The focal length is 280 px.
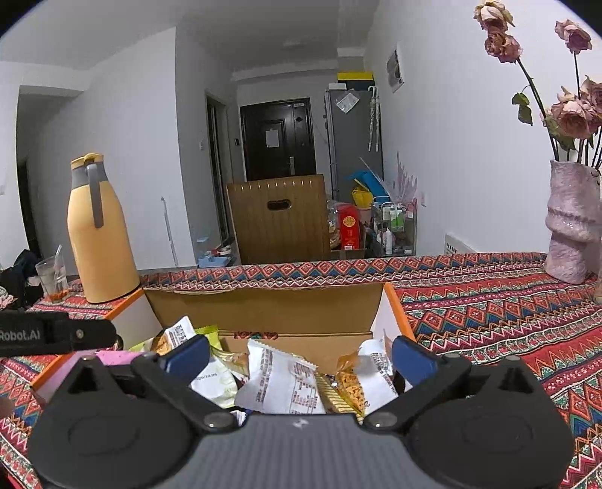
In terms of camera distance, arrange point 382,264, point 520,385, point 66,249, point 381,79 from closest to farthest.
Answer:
point 520,385 → point 382,264 → point 381,79 → point 66,249

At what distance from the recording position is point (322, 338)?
332mm

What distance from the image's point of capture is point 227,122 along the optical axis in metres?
3.62

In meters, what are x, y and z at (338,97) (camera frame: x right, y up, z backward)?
(0.378, 1.805, -2.480)

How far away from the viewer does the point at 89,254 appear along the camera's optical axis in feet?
1.46

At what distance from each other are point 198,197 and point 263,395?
3.04m

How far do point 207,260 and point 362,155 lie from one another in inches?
76.16

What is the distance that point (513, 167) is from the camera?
27.14 inches

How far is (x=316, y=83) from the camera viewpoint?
3829 millimetres

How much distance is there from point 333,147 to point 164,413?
9.722 feet

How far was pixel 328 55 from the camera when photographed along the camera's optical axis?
323.1 centimetres

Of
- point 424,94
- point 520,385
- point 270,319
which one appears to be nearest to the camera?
point 520,385

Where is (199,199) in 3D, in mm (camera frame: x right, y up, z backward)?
(-1128, 788, -2868)

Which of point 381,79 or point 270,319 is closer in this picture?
point 270,319

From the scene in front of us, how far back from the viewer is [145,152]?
2329 mm

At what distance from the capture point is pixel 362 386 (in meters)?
0.17

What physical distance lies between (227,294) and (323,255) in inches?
33.07

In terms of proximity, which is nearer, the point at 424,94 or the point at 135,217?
the point at 424,94

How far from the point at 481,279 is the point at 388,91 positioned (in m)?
2.30

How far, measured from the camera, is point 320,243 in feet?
3.71

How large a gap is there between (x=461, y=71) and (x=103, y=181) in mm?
1348

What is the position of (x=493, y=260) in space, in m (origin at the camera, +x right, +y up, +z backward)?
(0.410, 0.023, -0.501)
